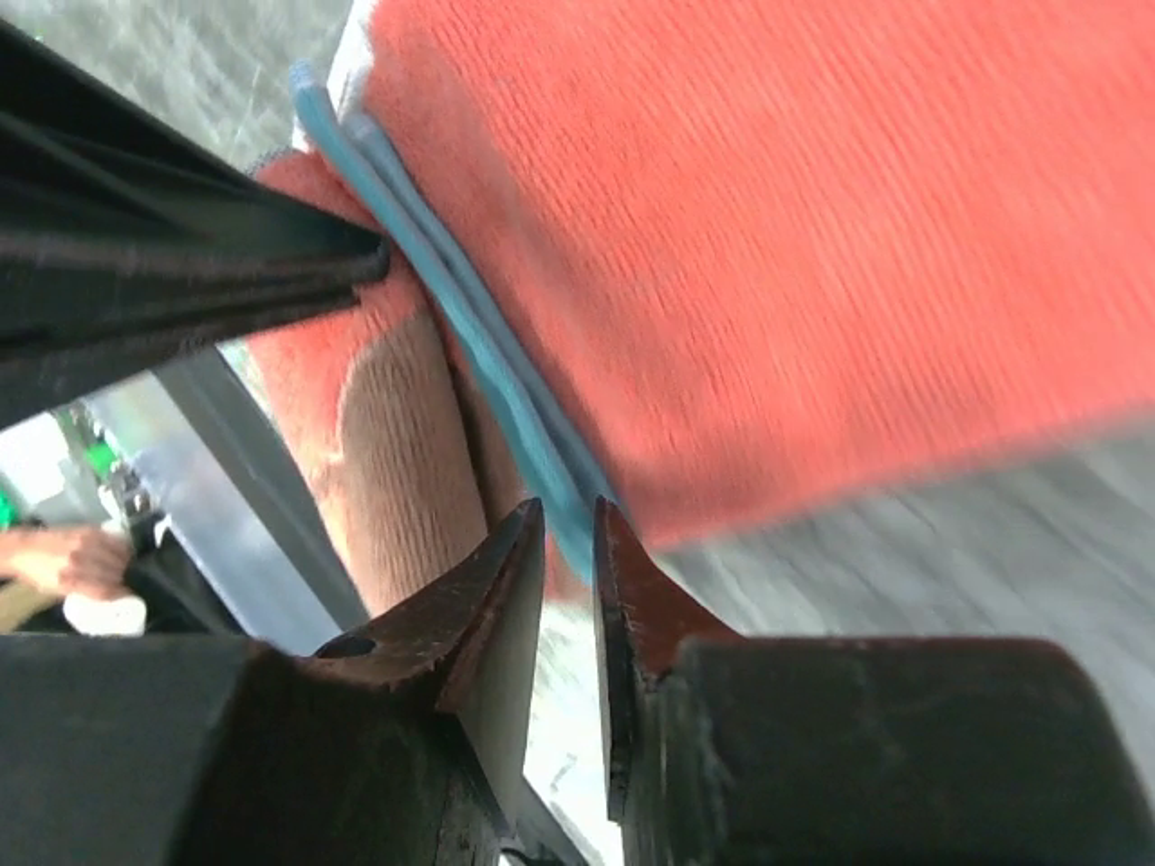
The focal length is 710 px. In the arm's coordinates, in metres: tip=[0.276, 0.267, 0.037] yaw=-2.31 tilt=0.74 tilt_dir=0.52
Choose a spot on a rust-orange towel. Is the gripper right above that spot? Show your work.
Rust-orange towel: at (820, 248)
Going straight down, the gripper lands at: (579, 507)
Gap right in the picture: about 0.035 m
Gap up in the picture: about 0.063 m
Picture right, in the arm's axes = (cos(yaw), sin(yaw)) = (cos(-2.31), sin(-2.31)) = (-0.674, -0.739)
Picture up, in the arm's axes = (-sin(yaw), cos(yaw)) = (0.739, -0.674)
Move = gap right * picture right + gap up * picture up = 0.035 * (-0.674, -0.739) + 0.063 * (0.739, -0.674) = (0.023, -0.068) m
Goal = tip + move = (0.276, 0.267) + (0.023, -0.068) = (0.299, 0.199) m
Length of the move = sqrt(0.023^2 + (-0.068)^2) = 0.072 m
Lined up (within 0.02 m)? 0.072 >= 0.02, so no
